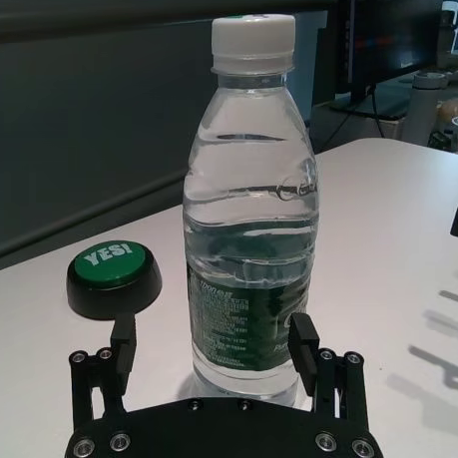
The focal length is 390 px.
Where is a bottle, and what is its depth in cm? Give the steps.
Location: (251, 178)
Opposite edges: (184, 210), (317, 210)
Size in the image = 317 - 184 = 133 px
Real size ≈ 5.9 cm
Depth = focal length × real size / size in the image = 390 × 5.9 / 133 = 17.3 cm
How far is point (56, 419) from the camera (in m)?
0.246
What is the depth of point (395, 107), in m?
1.010
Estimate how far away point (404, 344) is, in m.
0.284
